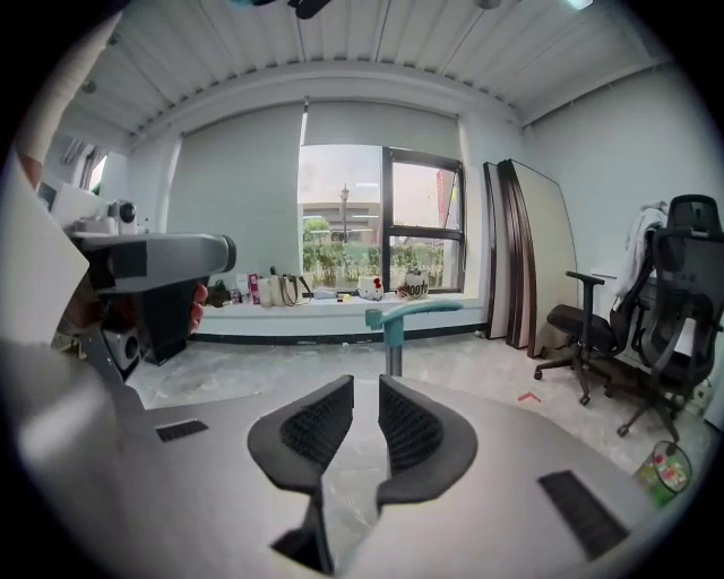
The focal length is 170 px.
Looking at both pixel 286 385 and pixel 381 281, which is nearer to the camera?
pixel 286 385

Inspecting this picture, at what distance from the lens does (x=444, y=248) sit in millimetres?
1936

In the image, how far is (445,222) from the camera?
6.164 feet

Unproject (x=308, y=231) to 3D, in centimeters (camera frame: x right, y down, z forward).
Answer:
(-58.2, -57.6, 167.2)

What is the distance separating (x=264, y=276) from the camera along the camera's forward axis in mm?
1582

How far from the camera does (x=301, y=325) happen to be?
4.860 ft

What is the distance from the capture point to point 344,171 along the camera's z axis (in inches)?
62.92

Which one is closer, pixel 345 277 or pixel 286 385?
pixel 286 385

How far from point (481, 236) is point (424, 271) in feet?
2.427

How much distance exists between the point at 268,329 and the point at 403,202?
6.259 feet

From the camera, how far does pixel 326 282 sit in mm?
1798

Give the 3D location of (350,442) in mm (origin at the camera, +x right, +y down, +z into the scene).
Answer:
(-64, 671, 588)

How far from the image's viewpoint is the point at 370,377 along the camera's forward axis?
1079 mm

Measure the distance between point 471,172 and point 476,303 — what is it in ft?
4.967

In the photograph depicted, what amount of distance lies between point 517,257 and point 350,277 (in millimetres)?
1696

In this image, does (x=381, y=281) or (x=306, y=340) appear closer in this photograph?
(x=306, y=340)

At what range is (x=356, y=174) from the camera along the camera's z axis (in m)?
1.623
